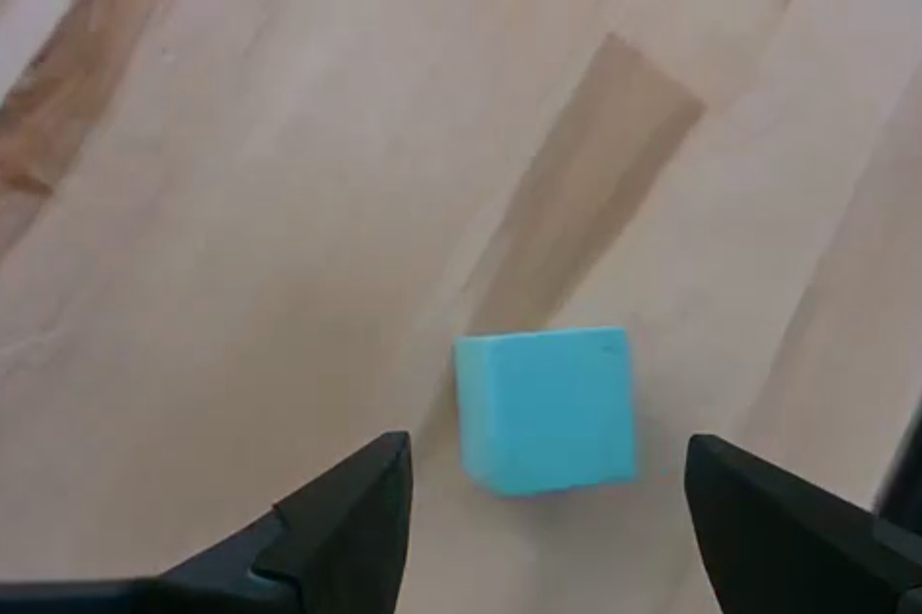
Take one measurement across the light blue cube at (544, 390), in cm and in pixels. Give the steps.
Physical span ≈ 3.1 cm
Edges: (541, 332), (551, 489)
Span in the image = √((551 - 541)² + (489 - 332)²) = 157 px
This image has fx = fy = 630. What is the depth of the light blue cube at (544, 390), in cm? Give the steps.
Depth = focal length × physical span / span in the image = 630 × 3.1 / 157 = 12.4 cm
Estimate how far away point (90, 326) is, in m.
0.125
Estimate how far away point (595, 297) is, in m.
0.155
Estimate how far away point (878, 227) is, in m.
0.177
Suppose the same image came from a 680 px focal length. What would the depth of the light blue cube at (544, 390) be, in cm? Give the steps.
Depth = focal length × physical span / span in the image = 680 × 3.1 / 157 = 13.4 cm
